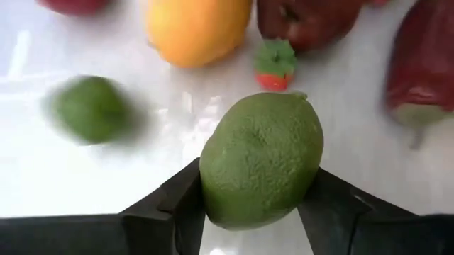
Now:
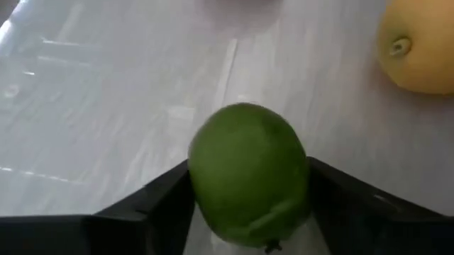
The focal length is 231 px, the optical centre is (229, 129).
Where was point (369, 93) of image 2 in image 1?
[182, 79]
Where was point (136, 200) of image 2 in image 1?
on the gripper
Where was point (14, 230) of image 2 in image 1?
on the gripper
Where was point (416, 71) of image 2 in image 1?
[181, 65]
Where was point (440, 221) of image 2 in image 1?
on the gripper
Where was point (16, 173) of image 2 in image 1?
out of view
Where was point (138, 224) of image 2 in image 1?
on the gripper
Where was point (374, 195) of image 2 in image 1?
on the gripper
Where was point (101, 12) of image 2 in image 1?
[6, 65]
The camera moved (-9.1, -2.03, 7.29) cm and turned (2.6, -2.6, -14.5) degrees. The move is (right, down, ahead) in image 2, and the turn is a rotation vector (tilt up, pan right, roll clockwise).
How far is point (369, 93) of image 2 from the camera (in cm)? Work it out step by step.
Same point in image 1: (182, 79)
Lens distortion: small
Corrected for the turn = (182, 79) rotated by (-2.6, 2.6, 14.5) degrees = (206, 81)
Parallax in x = 206 - 369 = -163 px
Pixels from centre = 206 - 229 = -23 px
Depth = (focal length × move right - pixels from centre × move ahead) / parallax = (231 × (-9.1) - (-23) × 7.29) / (-163) = (-2102.1 - (-167.67)) / (-163) = -1934.43 / (-163) = 11.9 cm
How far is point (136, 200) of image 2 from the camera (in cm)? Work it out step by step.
Same point in image 1: it moves with the camera, so can't triangulate
Depth by eye ≈ 6.6 cm
